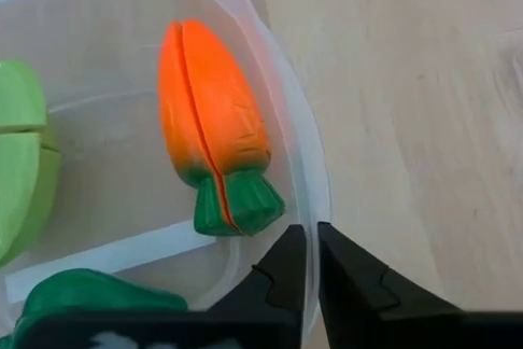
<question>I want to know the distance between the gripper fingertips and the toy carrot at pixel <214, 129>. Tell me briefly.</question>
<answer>4.7cm in a straight line.</answer>
